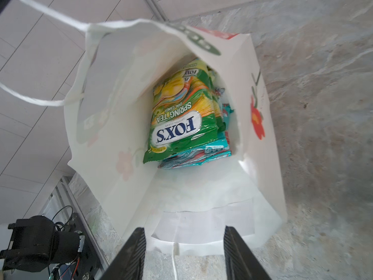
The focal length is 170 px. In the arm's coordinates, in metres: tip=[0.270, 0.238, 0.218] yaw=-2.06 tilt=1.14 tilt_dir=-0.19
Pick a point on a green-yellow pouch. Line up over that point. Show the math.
Green-yellow pouch: at (180, 117)
Spot straight below the gripper: (260, 251)
Offset right in the image ≈ -0.057 m
Offset up in the image ≈ 0.166 m
Image right, in the arm's axes = (cos(yaw), sin(yaw)) = (cos(-2.06), sin(-2.06)) = (-0.470, -0.883)
Image up, in the arm's axes = (-sin(yaw), cos(yaw)) = (0.883, -0.470)
Move = offset right × image right + offset up × image up = -0.057 × (-0.470, -0.883) + 0.166 × (0.883, -0.470) = (0.173, -0.028) m
Goal = tip + move = (0.270, 0.238) + (0.173, -0.028) = (0.443, 0.210) m
Distance to move = √(0.173² + (-0.028)²) = 0.175 m
Lined up before moving (within 0.02 m)? 0.175 ≥ 0.02, so no
